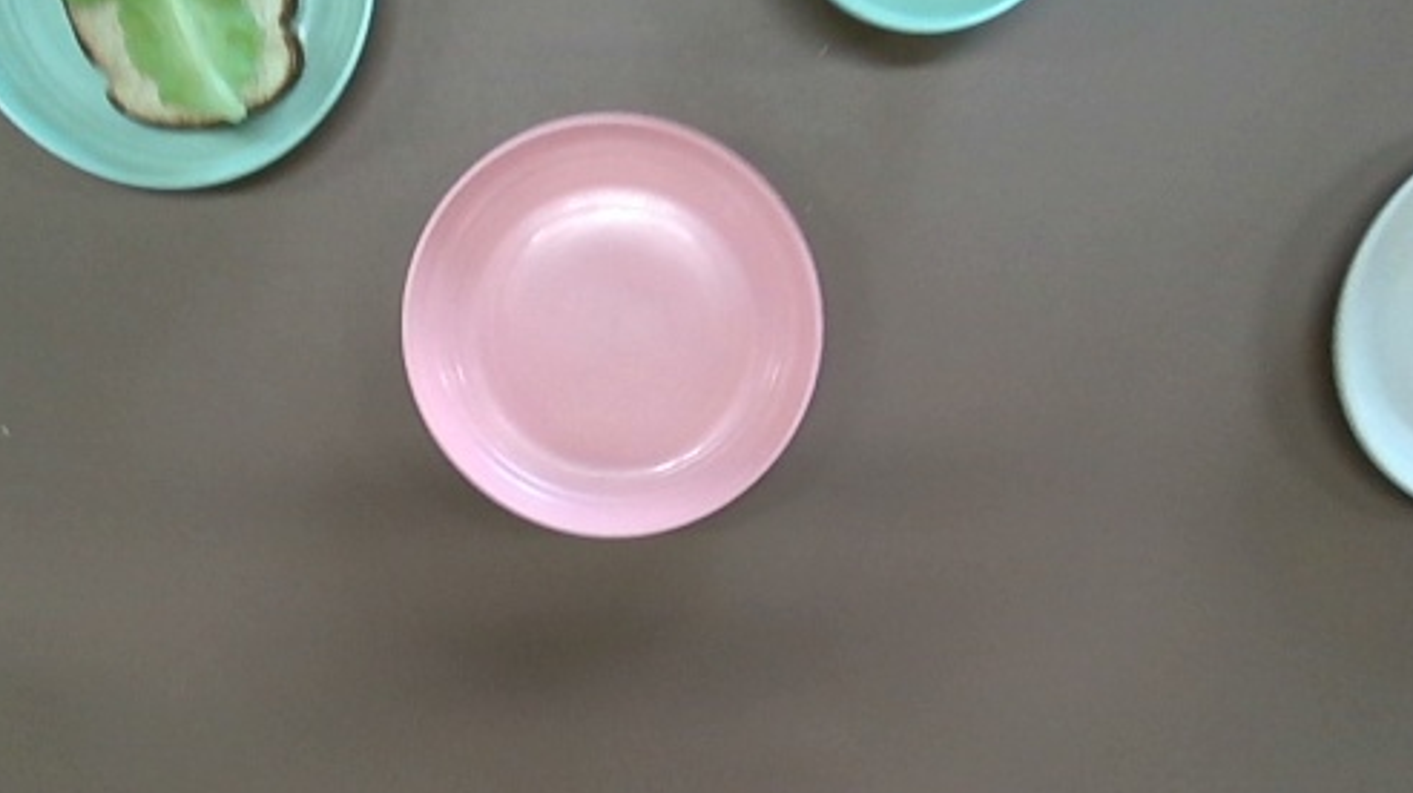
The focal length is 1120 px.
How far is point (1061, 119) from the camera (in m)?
0.526
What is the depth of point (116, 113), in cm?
52.3
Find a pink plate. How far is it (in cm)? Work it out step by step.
Position in the image: (610, 323)
Edges: (613, 116), (613, 538)
Size in the image = 538 - 116 = 422 px
Real size ~ 19.9 cm
Distance from the camera = focal length * real size / size in the image = 1120 * 19.9 / 422 = 52.8 cm
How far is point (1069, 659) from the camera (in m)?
0.582
